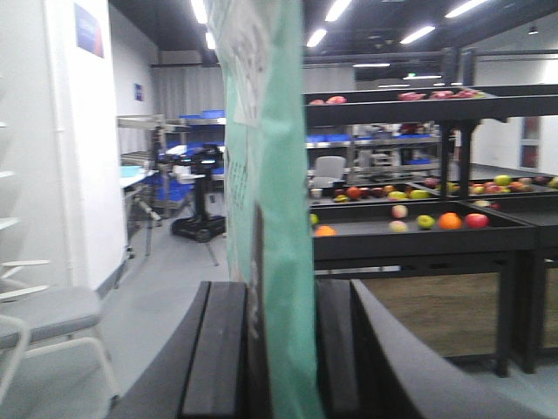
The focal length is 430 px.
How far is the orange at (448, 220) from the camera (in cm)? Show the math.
Actual size ≈ 9.6 cm
Edges: (438, 220), (460, 220)
Size in the image = 460 − 438 = 22 px
Depth = focal length × actual size / size in the image = 430 × 9.6 / 22 = 187.6 cm
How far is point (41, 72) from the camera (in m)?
2.622
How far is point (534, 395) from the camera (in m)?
1.808
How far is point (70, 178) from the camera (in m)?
2.769
